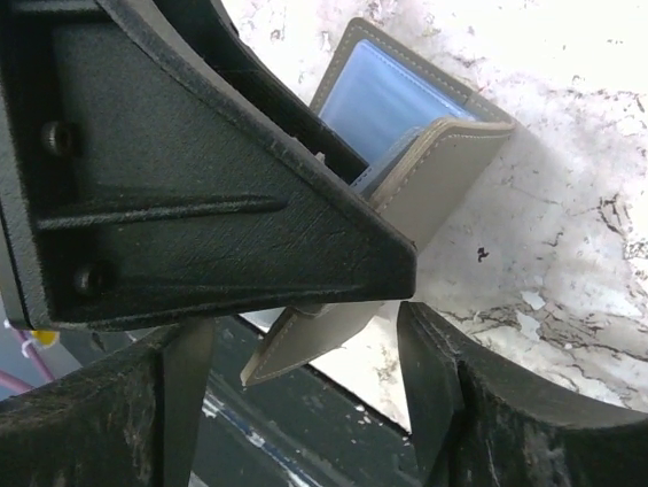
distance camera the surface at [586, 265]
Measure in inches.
I'd estimate 6.8in.

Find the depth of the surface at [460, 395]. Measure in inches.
I'd estimate 3.4in.

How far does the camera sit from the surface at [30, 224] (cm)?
Approximately 9.5cm.

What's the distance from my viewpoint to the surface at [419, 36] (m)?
Depth: 0.195m.

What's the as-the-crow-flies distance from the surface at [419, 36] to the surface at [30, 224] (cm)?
Roughly 15.7cm.

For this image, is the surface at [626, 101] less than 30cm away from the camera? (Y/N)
Y

